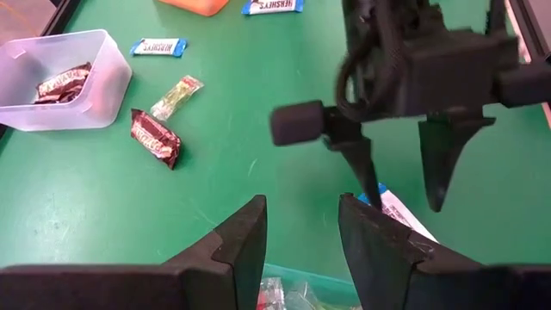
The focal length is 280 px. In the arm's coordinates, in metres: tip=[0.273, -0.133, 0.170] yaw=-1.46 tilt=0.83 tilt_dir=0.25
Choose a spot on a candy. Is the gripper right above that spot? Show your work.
Candy: at (159, 140)
Going straight down, the gripper lands at: (316, 261)
Offset right in the image ≈ -0.179 m
Offset up in the image ≈ 0.138 m
Image right, in the arm's axes = (cos(yaw), sin(yaw)) = (cos(-1.46), sin(-1.46)) = (0.111, -0.994)
Image up, in the arm's axes = (-sin(yaw), cos(yaw)) = (0.994, 0.111)
Move = offset right × image right + offset up × image up = -0.179 × (0.111, -0.994) + 0.138 × (0.994, 0.111) = (0.117, 0.193) m
New position = tip + move = (0.273, -0.133) + (0.117, 0.193) = (0.390, 0.060) m
Length of the move = √(0.117² + 0.193²) = 0.226 m
Lined up (within 0.02 m)? 0.226 ≥ 0.02, so no
